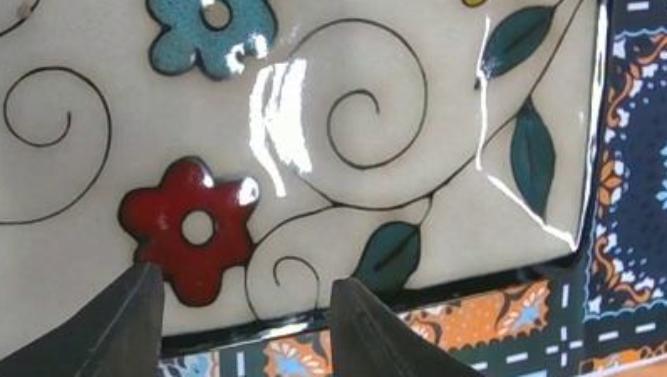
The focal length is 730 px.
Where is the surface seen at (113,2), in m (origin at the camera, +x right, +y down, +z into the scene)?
(-0.055, -0.046, 0.174)

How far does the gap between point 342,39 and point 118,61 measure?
61 mm

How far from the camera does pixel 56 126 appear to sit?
0.176 meters

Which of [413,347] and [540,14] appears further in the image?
[540,14]

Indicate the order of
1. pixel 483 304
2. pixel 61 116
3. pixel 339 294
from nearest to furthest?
pixel 339 294
pixel 61 116
pixel 483 304

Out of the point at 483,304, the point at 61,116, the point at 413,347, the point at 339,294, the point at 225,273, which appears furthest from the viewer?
the point at 483,304

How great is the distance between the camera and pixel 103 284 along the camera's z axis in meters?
0.187

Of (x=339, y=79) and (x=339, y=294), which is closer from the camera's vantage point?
(x=339, y=294)

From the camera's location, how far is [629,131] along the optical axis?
25.9 centimetres

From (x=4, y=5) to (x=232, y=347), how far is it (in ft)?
0.384

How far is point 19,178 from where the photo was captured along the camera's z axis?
17.5cm

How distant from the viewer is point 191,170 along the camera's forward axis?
0.628ft

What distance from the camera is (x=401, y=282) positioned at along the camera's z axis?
0.715ft

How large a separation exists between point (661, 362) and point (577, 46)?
145mm

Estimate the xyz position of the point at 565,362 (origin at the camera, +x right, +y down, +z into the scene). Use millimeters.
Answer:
(83, 63, 272)

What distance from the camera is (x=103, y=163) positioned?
0.182 metres

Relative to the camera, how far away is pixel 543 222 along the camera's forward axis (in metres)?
0.234

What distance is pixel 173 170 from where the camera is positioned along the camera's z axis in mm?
189

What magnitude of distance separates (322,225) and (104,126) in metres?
0.067

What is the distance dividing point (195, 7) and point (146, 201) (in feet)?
0.171

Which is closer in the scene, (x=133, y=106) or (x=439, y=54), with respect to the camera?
(x=133, y=106)

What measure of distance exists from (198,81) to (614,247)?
0.539ft

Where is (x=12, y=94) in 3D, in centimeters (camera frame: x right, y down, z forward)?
(-7.9, -2.3, 16.9)
